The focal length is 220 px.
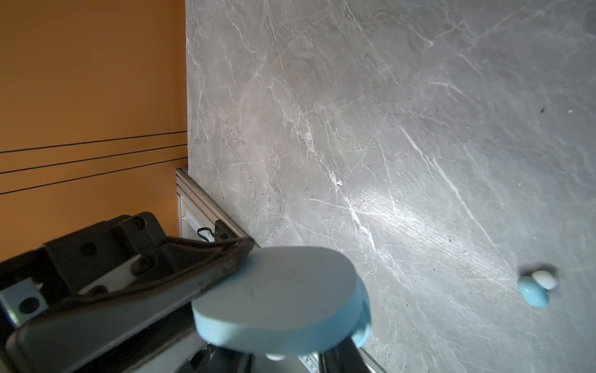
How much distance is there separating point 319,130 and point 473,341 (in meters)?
0.26

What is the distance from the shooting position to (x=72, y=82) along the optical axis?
36.8 cm

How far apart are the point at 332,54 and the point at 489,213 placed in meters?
0.20

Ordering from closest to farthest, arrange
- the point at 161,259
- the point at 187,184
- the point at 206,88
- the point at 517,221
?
the point at 161,259
the point at 517,221
the point at 206,88
the point at 187,184

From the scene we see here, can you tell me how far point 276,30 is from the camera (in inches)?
11.08

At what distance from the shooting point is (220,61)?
365mm

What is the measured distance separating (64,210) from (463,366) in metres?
0.71

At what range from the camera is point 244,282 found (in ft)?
0.24

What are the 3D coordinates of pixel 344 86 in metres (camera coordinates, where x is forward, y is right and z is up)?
(0.244, 0.050, 0.104)

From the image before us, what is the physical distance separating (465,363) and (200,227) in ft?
1.84

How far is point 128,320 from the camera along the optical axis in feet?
0.24

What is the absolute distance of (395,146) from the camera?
0.746 feet

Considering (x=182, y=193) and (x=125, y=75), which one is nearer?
(x=125, y=75)

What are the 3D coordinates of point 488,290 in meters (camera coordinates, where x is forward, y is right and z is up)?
(0.211, 0.170, -0.087)

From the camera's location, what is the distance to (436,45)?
18.7cm

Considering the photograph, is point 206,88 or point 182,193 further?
point 182,193

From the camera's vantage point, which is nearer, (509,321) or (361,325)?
(361,325)

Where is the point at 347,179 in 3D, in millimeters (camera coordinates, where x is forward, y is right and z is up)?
(271, 59, 9)

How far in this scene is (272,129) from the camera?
330 millimetres

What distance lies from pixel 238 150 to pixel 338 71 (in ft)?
0.74

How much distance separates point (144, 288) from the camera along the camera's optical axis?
7.7 centimetres

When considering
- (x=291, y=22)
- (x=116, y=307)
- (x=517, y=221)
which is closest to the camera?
(x=116, y=307)

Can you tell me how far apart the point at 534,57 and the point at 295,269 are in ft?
0.69
